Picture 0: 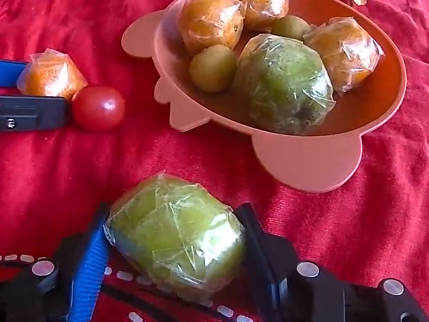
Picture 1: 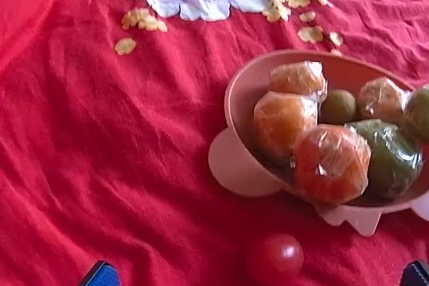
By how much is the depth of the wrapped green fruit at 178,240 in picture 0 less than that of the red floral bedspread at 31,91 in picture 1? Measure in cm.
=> 12.3 centimeters
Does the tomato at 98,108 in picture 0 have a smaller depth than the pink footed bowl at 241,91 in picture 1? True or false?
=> True
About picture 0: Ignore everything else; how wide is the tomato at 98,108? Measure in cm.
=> 3.0 centimeters
